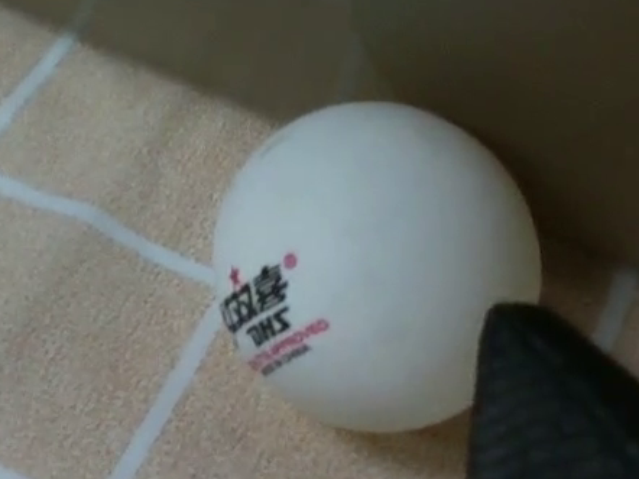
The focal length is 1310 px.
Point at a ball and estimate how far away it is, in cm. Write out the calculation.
Location: (376, 242)
Edges: (285, 398), (455, 128)
Size in the image = sqrt((455 - 285)**2 + (398 - 128)**2) = 319 px
Actual size ~ 3.9 cm
Depth = focal length * actual size / size in the image = 1310 * 3.9 / 319 = 16.0 cm
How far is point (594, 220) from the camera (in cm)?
17.5
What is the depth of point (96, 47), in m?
0.220
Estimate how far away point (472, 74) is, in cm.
15.9
